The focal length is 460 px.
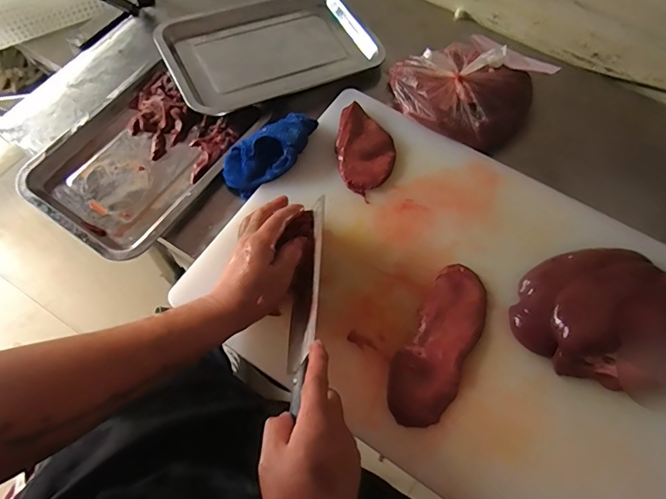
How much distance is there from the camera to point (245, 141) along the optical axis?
602 millimetres

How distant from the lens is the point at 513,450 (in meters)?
0.463

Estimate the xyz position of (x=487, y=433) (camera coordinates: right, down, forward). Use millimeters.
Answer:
(159, 189, 472)

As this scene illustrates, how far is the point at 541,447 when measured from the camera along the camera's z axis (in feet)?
1.515

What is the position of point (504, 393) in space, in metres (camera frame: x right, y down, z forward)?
(0.182, 0.153, 0.488)

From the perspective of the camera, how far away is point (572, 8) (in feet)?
2.230

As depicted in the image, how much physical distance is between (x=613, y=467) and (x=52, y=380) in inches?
20.04

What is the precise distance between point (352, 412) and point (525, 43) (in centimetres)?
65.0

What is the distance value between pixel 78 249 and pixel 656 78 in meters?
1.483

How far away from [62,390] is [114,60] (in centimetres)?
53.6

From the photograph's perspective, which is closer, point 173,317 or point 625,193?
point 173,317

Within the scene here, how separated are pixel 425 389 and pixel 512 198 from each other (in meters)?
0.280

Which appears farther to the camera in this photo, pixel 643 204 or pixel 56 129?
pixel 643 204

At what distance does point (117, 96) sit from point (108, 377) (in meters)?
0.438

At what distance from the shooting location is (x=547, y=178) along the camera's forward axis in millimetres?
739

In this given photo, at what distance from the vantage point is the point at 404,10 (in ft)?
2.644

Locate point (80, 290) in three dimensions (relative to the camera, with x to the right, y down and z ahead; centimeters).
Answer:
(-77.8, 12.8, 141.1)

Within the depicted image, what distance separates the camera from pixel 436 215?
589 millimetres

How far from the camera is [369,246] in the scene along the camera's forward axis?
0.559 m

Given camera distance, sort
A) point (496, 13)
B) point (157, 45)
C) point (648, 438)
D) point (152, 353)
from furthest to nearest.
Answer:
point (496, 13) → point (157, 45) → point (648, 438) → point (152, 353)

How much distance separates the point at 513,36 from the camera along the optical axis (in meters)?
0.755

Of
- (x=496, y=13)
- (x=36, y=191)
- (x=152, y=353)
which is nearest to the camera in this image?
(x=152, y=353)

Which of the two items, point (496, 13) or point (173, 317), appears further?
point (496, 13)
